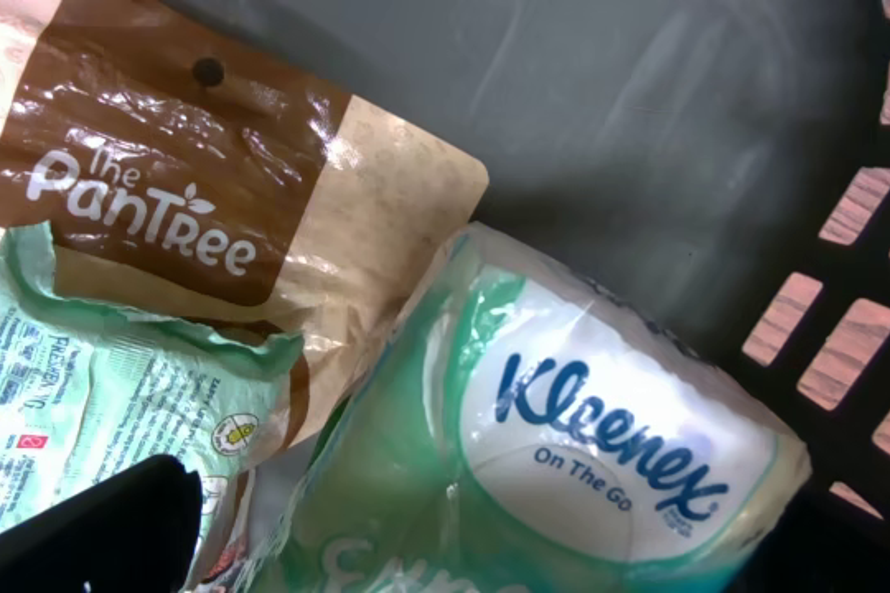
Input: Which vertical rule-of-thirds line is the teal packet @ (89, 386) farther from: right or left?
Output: right
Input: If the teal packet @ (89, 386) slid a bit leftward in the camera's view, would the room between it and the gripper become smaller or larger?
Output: larger
